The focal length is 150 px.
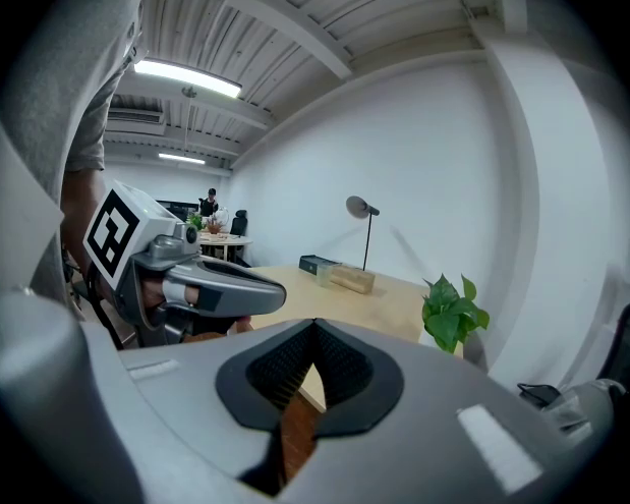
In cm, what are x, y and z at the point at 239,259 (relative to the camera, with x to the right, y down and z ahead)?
(-151.5, 15.0, 291.9)

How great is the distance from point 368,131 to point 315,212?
2.902 feet

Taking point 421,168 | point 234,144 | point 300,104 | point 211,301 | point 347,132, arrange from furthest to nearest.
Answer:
point 234,144 > point 300,104 > point 347,132 > point 421,168 > point 211,301

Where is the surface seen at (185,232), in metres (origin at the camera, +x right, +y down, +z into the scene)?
(-0.128, -0.018, 0.126)

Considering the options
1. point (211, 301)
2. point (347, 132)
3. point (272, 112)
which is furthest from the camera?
point (272, 112)

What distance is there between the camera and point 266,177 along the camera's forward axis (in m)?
2.217

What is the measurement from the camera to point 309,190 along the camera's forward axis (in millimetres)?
1551

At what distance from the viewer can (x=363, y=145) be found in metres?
1.079

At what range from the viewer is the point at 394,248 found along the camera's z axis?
3.259ft

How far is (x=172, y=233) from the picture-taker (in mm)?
122

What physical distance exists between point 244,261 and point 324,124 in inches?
103.71

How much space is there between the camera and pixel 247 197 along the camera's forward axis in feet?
9.010

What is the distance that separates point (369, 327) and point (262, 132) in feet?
10.210

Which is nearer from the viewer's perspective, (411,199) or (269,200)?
(411,199)

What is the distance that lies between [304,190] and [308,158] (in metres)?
0.377

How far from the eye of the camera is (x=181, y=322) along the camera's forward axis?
0.115 m

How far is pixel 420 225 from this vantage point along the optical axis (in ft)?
2.824

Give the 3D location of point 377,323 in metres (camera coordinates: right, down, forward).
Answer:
(0.201, 0.233, 0.457)

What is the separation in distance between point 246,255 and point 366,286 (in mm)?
2627

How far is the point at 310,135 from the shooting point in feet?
4.904

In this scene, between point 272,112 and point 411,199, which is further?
point 272,112

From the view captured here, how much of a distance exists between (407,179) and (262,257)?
2.140 m

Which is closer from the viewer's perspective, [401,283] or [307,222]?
[401,283]
